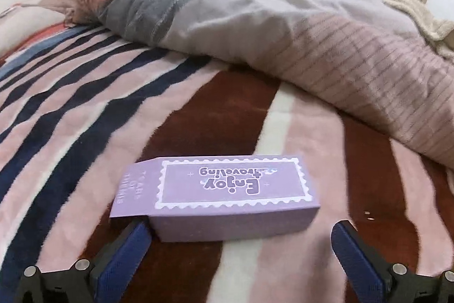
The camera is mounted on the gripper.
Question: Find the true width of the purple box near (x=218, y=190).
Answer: 5cm

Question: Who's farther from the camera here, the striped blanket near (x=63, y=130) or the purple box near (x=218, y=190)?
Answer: the striped blanket

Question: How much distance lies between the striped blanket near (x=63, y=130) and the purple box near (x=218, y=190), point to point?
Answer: 16cm

